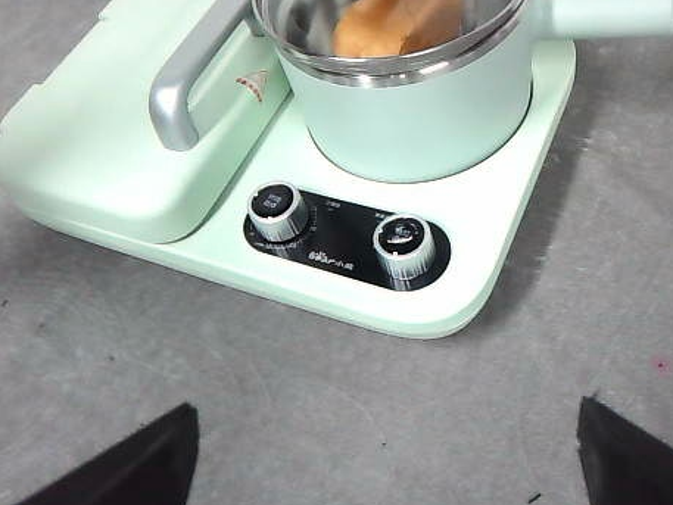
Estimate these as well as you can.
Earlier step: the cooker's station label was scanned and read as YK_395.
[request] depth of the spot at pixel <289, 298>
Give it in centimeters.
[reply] Approx. 40 centimeters.
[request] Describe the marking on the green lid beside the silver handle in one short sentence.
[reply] There is a small red-outlined triangular warning symbol on it.
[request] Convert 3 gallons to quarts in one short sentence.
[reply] 3 gallons is equal to 12 quarts.
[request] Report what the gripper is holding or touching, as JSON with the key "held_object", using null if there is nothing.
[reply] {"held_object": null}
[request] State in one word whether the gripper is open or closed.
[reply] Open
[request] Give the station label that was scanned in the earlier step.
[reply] It was YK_395.
